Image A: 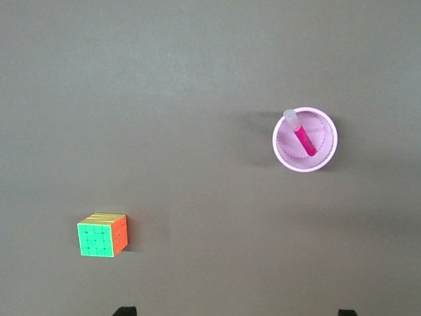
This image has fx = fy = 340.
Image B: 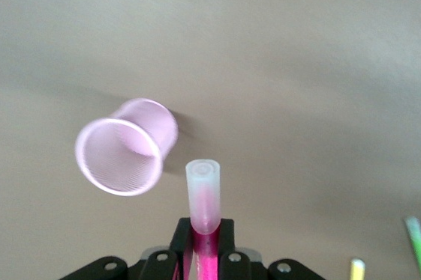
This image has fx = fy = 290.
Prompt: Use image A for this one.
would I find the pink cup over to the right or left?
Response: Right

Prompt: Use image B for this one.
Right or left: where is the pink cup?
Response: Left

